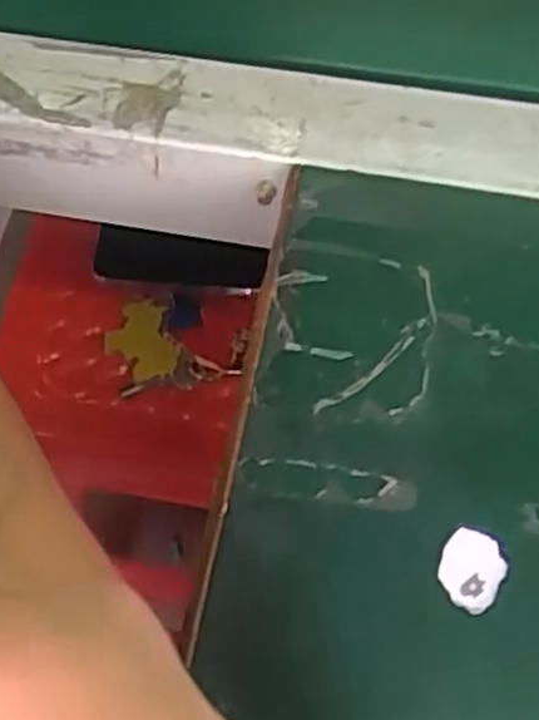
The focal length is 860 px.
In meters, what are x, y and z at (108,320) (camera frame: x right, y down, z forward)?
(-0.110, -0.027, 0.590)

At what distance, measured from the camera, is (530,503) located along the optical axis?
245mm

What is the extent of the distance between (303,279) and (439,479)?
0.076 meters

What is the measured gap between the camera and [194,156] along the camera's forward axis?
302 mm

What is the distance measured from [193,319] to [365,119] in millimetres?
294

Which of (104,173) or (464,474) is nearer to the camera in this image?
(464,474)

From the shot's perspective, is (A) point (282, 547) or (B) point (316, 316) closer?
(A) point (282, 547)

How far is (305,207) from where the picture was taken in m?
0.285

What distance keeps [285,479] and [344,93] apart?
5.56 inches

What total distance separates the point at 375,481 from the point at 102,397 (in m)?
0.356

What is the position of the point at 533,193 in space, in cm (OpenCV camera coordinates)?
(8.8, -5.5, 28.7)

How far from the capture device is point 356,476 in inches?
9.89

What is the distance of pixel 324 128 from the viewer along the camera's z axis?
0.299 meters

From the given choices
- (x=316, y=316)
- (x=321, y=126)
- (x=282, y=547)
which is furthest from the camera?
(x=321, y=126)

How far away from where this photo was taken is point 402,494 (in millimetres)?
249

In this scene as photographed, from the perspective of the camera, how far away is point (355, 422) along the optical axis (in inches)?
10.14

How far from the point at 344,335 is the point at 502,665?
0.104 meters

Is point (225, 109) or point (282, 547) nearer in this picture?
point (282, 547)

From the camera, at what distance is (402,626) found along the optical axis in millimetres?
241

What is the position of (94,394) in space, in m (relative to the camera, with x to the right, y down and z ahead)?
(-0.117, 0.023, 0.578)

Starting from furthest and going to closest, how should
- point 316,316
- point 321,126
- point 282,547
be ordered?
point 321,126, point 316,316, point 282,547

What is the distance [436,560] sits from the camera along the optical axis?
243 mm

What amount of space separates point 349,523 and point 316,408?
0.117 ft
